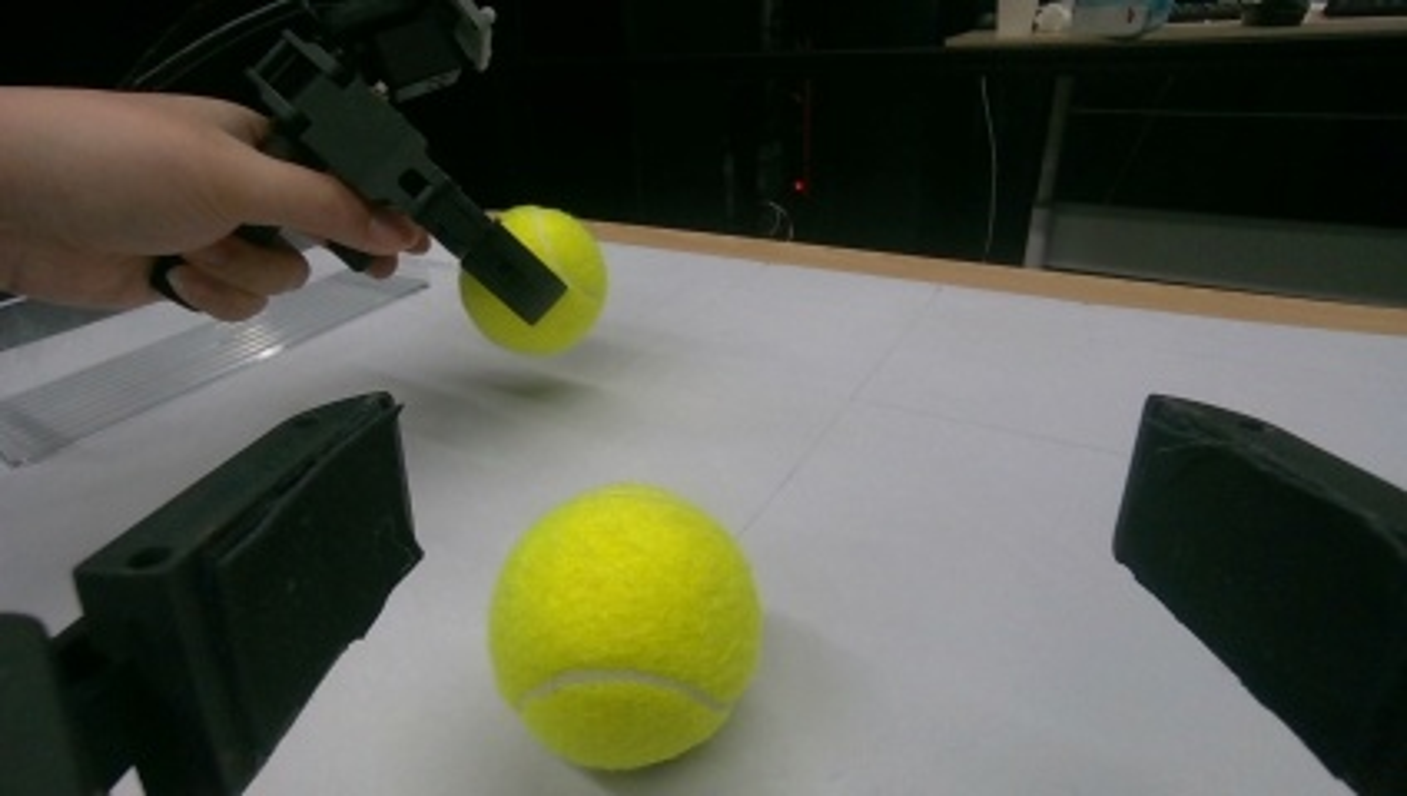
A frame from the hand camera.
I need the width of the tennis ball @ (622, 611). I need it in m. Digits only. 0.061
